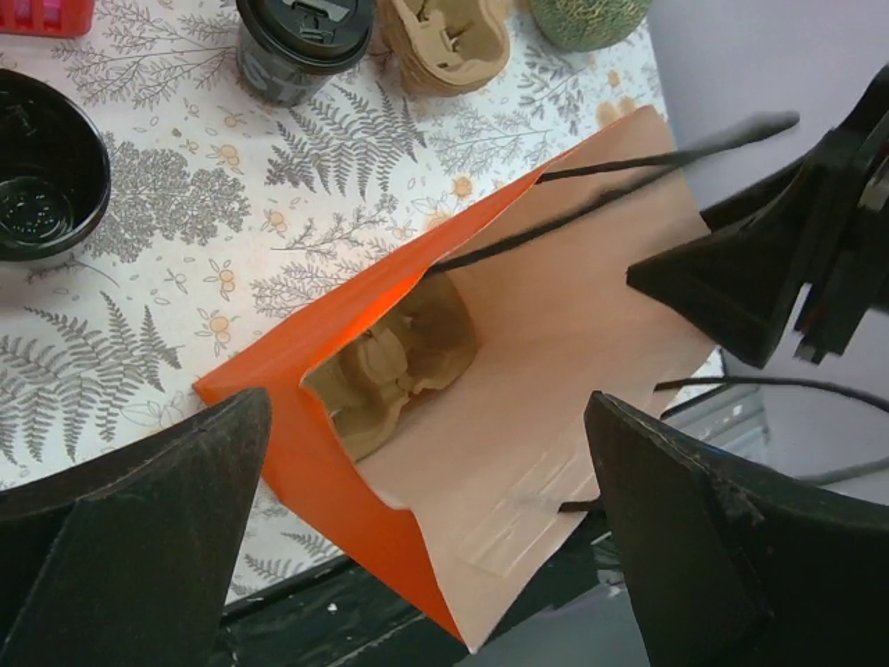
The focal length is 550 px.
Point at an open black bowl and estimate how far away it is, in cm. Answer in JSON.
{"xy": [42, 174], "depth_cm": 33.0}
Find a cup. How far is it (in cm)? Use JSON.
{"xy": [303, 42], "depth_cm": 33.8}
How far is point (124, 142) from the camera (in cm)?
37.7
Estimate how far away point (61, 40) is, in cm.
36.4
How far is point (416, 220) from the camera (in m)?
0.49
